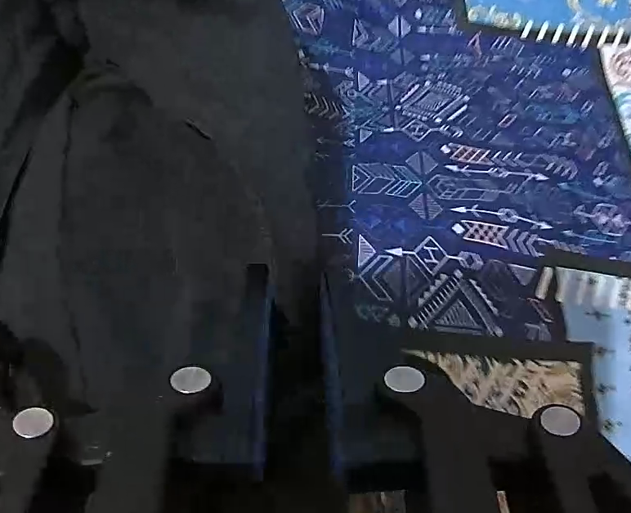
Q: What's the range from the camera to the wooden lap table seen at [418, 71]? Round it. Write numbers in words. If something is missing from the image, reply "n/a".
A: n/a
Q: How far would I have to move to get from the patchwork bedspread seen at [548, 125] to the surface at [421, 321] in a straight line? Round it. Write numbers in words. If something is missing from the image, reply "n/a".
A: Thirteen centimetres.
